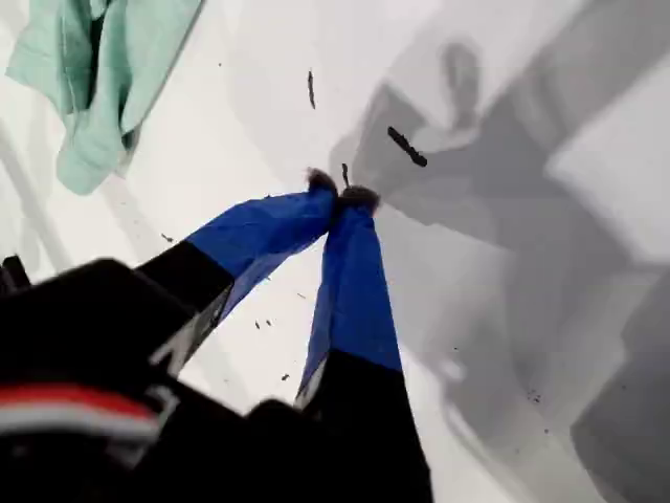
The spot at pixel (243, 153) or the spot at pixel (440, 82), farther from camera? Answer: the spot at pixel (243, 153)
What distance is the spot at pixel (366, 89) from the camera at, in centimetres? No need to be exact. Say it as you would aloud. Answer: fifteen centimetres
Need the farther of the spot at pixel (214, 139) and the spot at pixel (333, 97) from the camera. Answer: the spot at pixel (214, 139)
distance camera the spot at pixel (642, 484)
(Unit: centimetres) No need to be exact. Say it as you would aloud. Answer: thirteen centimetres
